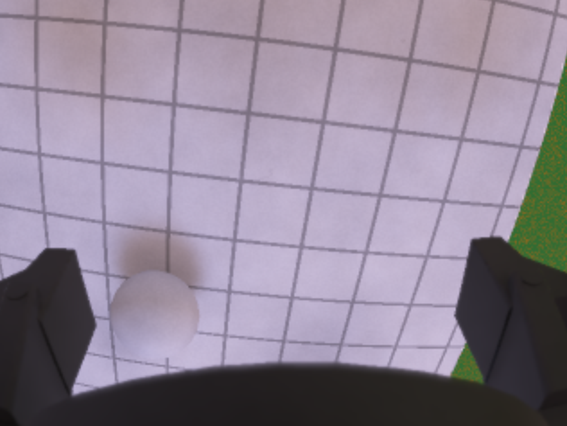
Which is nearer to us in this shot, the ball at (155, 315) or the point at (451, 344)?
The ball at (155, 315)
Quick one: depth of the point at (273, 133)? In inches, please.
5.7 inches
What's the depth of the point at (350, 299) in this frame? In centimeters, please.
17.7 centimeters
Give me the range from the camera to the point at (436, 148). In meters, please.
0.149 meters
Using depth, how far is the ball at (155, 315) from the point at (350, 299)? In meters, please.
0.068 meters
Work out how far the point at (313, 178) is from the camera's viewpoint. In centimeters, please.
15.3 centimeters
